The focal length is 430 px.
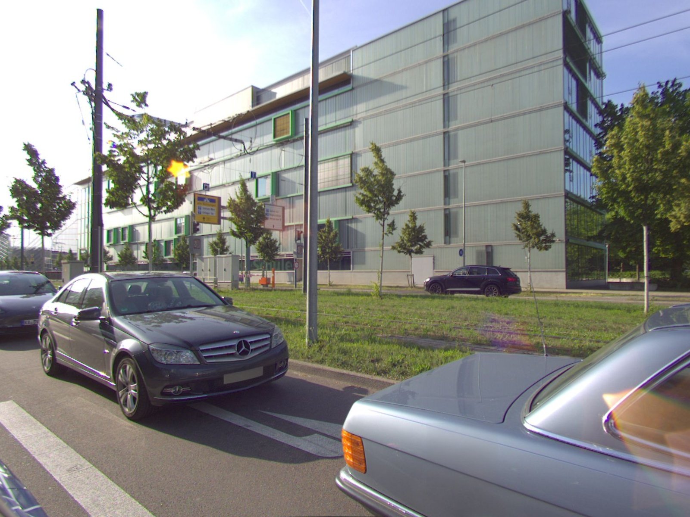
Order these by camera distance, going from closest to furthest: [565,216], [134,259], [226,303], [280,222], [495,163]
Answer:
1. [226,303]
2. [565,216]
3. [495,163]
4. [280,222]
5. [134,259]

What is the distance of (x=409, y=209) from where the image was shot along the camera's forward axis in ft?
143

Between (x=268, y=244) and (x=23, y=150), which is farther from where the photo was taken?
(x=268, y=244)

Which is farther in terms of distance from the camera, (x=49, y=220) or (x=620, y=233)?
(x=620, y=233)

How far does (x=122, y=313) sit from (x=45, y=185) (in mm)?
17452

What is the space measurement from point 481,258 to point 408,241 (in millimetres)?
7568

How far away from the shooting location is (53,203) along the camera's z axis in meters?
18.2

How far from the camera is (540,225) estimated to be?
30223mm

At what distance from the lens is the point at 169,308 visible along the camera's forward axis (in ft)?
19.2

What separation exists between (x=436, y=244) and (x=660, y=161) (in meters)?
28.8

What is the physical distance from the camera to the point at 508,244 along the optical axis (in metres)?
37.1

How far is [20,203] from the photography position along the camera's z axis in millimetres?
18129

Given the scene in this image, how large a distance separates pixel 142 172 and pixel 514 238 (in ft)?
105

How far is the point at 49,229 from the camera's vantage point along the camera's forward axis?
710 inches

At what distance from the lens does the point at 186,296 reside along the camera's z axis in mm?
6463

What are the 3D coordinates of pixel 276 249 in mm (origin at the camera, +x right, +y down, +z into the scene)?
(-8060, -995, 50592)

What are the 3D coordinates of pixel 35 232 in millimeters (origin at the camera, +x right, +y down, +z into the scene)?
(-12995, -1061, 17863)

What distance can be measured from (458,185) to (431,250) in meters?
6.46

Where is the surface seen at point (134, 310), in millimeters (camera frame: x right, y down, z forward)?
(-2859, 683, 5796)

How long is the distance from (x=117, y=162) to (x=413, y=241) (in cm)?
2829

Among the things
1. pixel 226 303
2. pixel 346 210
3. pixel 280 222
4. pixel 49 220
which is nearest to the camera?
pixel 226 303

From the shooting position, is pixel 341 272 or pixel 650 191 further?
pixel 341 272

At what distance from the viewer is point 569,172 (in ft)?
118
